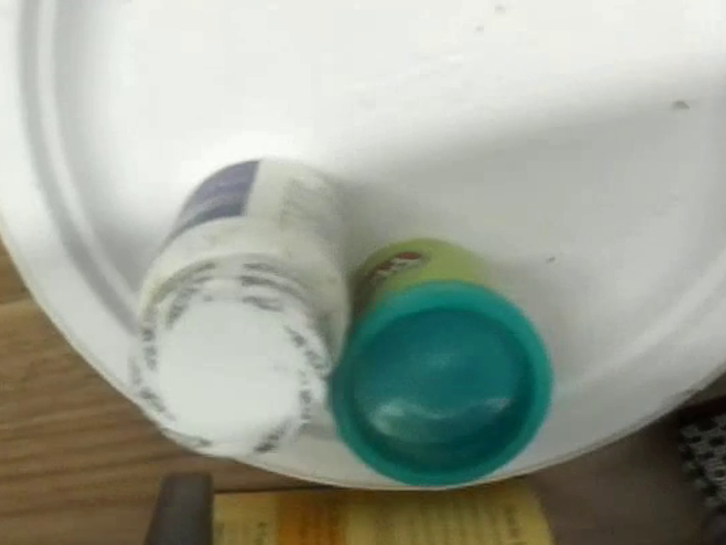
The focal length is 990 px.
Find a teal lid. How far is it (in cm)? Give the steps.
Location: (442, 382)
Edge pixels: (400, 480), (487, 288)
Apparent size = √((487 − 400)² + (480 − 288)²) = 211 px
Real size ≈ 5.1 cm
Depth = focal length × real size / apparent size = 990 × 5.1 / 211 = 23.9 cm
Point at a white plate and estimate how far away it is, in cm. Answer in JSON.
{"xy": [580, 66], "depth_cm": 24.6}
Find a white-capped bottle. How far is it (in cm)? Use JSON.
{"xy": [244, 294], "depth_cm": 18.7}
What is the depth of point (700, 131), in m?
0.251
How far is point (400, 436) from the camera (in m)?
0.235
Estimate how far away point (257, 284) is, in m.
0.187
